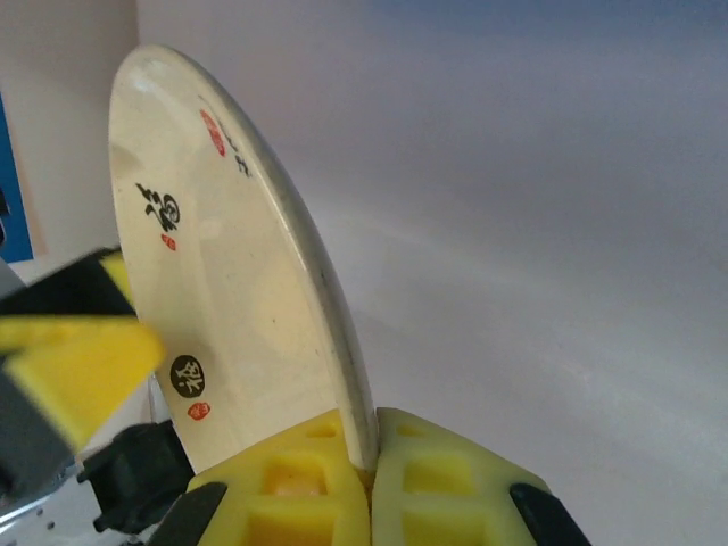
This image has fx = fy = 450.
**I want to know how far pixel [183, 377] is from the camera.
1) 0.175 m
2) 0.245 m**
1) 0.175 m

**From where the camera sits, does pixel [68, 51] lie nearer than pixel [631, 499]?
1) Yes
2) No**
2) No

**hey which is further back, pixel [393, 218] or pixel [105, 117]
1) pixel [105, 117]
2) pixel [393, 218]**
1) pixel [105, 117]

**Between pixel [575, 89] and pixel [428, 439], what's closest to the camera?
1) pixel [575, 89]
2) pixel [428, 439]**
2) pixel [428, 439]

